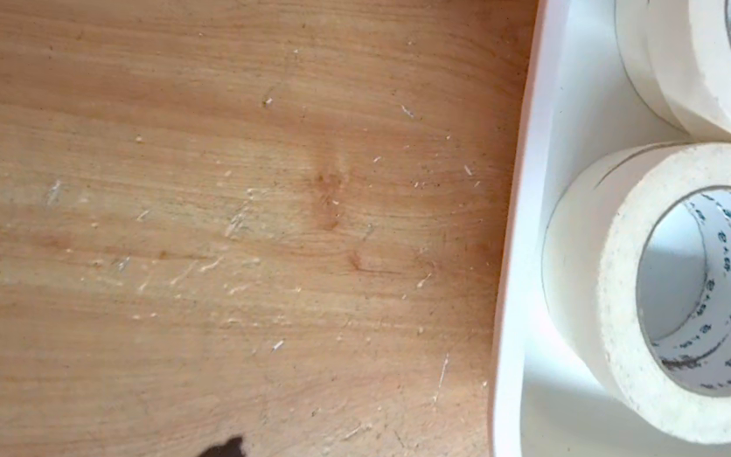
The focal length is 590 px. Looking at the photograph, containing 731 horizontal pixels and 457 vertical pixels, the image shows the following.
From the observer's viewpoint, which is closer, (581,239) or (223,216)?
(581,239)

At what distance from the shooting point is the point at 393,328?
0.287 m

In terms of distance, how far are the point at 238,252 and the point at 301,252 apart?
0.083 ft

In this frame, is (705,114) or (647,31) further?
(647,31)

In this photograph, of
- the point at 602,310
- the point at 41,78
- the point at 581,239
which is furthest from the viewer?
the point at 41,78

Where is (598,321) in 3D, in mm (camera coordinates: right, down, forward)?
(88, 34, 215)

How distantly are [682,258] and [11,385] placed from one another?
0.298m

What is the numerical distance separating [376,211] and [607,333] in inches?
4.63

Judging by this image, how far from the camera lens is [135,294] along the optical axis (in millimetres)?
280

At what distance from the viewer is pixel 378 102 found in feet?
0.919

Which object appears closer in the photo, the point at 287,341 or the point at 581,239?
the point at 581,239

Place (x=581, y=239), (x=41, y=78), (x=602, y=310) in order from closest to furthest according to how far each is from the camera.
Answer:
(x=602, y=310)
(x=581, y=239)
(x=41, y=78)

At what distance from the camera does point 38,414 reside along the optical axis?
28.1 cm

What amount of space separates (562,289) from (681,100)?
3.75 inches

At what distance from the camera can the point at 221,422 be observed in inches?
11.22

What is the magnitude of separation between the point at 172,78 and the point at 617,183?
7.59 inches

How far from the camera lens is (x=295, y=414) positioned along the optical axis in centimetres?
28.7

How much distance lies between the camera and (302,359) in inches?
11.24

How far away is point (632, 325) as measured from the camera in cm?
21.5

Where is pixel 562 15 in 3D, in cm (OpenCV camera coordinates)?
(6.8, -7.0, 19.1)

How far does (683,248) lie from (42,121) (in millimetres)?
297

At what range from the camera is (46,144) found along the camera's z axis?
27.5 centimetres

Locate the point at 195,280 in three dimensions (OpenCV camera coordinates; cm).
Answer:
(-6.6, 1.8, 28.1)
